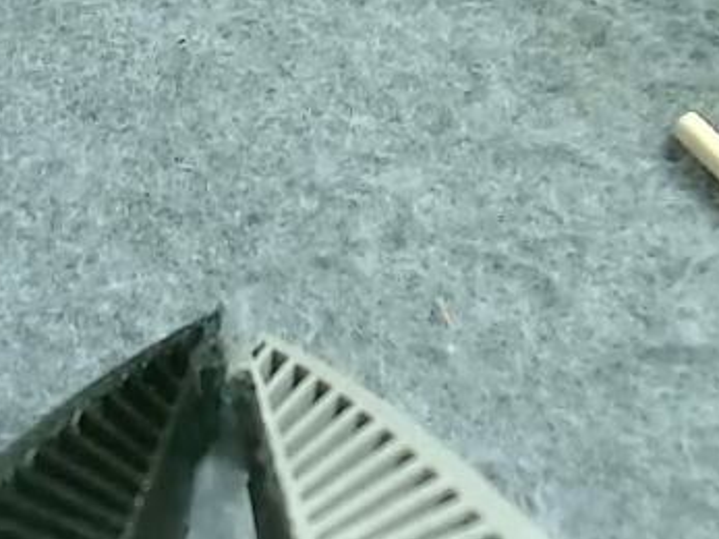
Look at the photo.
[request] distance from camera to the spot at pixel x=251, y=44?
[reply] around 0.189 m
[request] If I'm looking through this camera, how far away is the spot at pixel x=614, y=1?
[reply] around 0.192 m
[request] camera to the spot at pixel x=30, y=459 distance pls
[reply] around 0.101 m
[request] What depth does the camera see the spot at pixel x=512, y=146 at?
[reply] around 0.181 m
[request] Along the viewing direction, how far away is the spot at pixel x=61, y=90?
[reply] around 0.186 m
[request] Please report the distance between the lens and the spot at pixel x=519, y=162.
[reply] around 0.180 m
